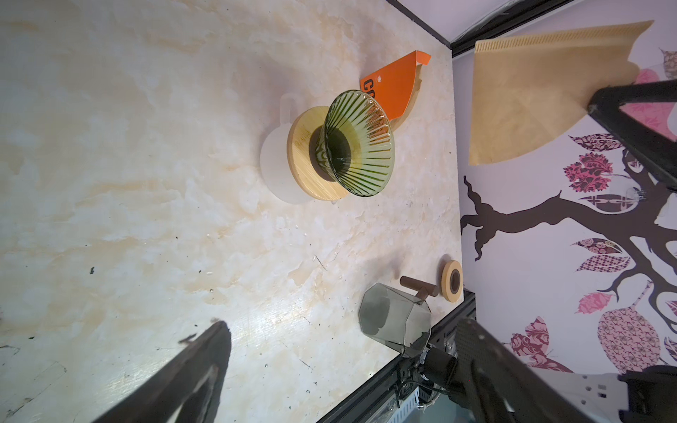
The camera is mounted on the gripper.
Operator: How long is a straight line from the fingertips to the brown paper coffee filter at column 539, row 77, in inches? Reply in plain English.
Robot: Distance from the fingertips to the brown paper coffee filter at column 539, row 77: 9.0 in.
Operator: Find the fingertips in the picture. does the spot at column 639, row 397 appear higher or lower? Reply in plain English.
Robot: The spot at column 639, row 397 is lower in the picture.
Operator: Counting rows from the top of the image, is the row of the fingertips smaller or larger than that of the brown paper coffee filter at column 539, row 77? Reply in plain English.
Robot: The row number is larger for the fingertips.
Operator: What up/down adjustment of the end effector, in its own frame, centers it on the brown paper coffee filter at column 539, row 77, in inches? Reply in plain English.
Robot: You'd move 3.4 in up.
